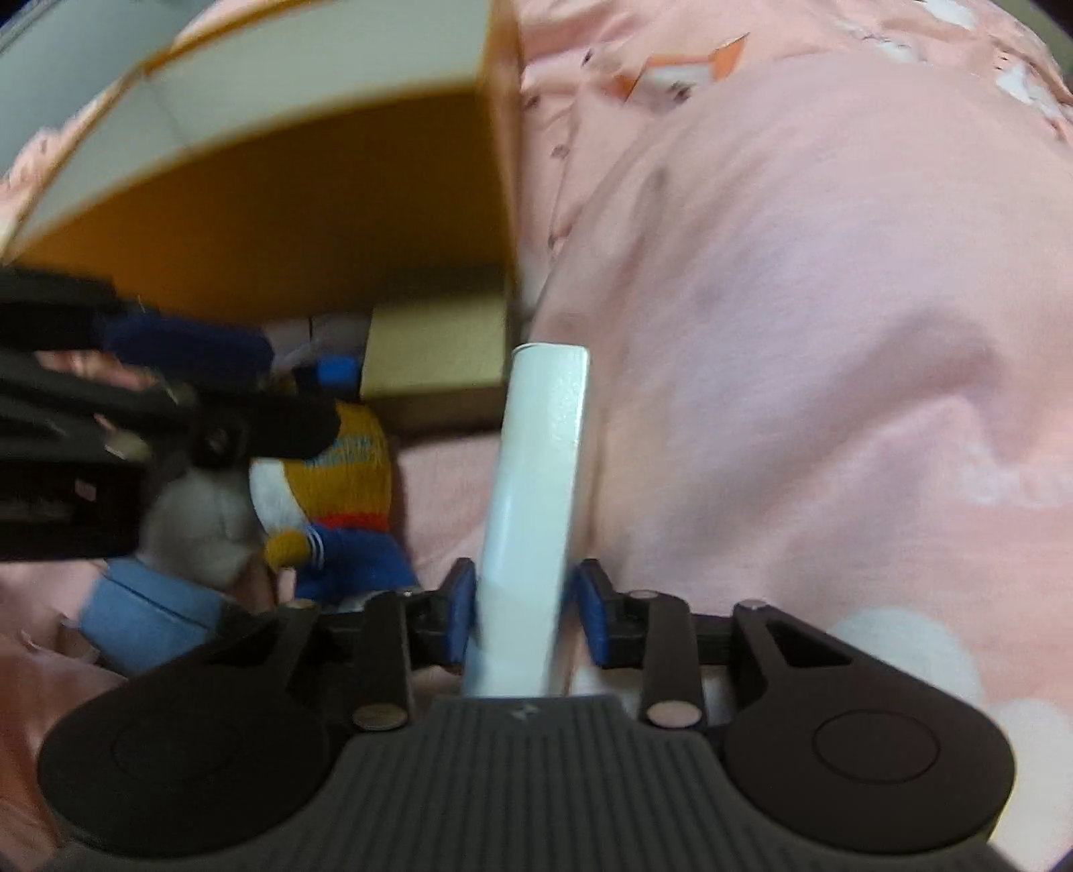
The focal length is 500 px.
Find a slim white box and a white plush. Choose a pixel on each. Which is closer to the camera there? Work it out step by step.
Slim white box: at (544, 470), depth ≈ 13.2 cm
White plush: at (195, 530), depth ≈ 16.3 cm
Compare the depths: 13.2 < 16.3
Answer: slim white box
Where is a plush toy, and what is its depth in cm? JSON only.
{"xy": [343, 470], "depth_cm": 17.3}
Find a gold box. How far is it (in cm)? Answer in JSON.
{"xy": [436, 349], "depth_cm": 19.2}
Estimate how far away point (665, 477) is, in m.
0.135
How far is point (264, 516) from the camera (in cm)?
16.3
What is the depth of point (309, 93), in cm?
28.2
